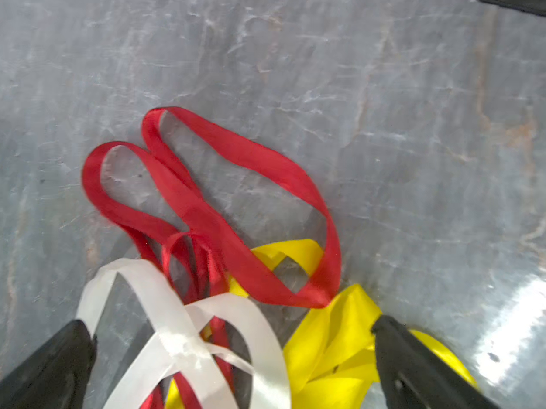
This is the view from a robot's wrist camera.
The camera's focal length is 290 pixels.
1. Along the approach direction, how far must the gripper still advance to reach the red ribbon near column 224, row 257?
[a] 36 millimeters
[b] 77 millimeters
[b]
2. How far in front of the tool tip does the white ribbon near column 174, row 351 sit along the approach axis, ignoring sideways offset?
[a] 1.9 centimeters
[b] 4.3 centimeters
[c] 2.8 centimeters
[b]
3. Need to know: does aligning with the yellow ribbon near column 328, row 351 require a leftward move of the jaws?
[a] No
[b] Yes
[a]
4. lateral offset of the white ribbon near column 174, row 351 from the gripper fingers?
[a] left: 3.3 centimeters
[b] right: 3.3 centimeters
[a]
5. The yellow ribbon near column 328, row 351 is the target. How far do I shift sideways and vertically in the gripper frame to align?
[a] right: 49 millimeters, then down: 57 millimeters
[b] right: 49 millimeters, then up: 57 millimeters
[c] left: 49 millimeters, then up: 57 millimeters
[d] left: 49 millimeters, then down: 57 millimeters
[a]
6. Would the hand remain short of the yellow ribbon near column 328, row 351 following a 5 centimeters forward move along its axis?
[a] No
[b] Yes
[a]
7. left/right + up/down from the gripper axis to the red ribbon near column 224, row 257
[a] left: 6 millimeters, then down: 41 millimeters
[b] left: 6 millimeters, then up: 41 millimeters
[a]
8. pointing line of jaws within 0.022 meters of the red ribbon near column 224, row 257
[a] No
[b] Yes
[a]
